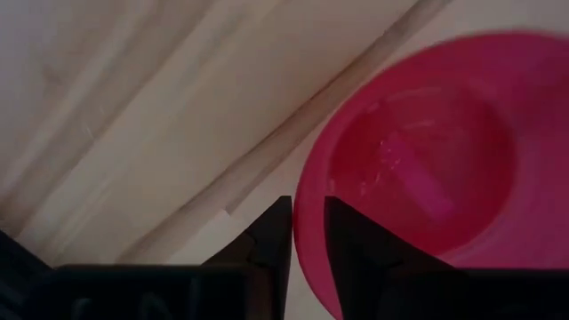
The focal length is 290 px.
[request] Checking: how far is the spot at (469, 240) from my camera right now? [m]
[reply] 0.142 metres
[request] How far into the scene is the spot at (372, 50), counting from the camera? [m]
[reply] 0.125 metres
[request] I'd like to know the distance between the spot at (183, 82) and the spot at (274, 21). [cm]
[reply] 4.9 centimetres
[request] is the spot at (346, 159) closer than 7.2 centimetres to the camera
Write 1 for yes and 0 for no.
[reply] 0
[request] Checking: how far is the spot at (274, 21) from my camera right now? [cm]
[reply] 12.4 centimetres
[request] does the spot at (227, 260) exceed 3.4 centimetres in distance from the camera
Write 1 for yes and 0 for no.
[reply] 1
